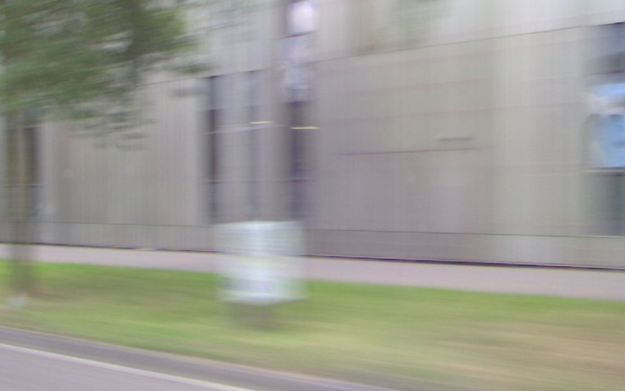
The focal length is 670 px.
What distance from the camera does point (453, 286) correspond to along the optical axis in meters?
10.6

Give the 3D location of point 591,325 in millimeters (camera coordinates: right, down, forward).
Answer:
(3157, 1420, 7360)

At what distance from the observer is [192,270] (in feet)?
42.1

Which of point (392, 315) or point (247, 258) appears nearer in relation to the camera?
point (247, 258)

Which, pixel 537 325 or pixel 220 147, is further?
pixel 220 147

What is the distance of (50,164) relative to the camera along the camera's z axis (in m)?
21.3

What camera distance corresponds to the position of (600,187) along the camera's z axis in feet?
38.7

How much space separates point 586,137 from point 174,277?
7929 millimetres

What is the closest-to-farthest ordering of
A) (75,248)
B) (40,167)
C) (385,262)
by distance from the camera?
(385,262) → (75,248) → (40,167)

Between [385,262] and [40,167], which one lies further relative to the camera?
[40,167]

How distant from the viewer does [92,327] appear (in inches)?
296

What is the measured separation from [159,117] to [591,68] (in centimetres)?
1128

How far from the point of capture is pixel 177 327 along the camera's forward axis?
25.7 ft

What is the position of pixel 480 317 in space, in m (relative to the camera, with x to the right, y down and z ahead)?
(2.05, 1.43, 8.03)

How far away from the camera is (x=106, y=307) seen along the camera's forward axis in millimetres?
8800

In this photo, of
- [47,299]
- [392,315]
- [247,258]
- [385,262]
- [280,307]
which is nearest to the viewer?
[247,258]

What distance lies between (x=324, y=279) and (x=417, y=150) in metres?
4.18

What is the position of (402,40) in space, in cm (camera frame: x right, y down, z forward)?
(95, -157, 699)

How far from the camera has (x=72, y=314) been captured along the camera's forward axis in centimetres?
834

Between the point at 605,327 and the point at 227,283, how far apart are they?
20.3 ft

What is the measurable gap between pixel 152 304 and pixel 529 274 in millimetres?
6385

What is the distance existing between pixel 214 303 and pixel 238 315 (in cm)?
232

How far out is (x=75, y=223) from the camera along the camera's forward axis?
2056 centimetres
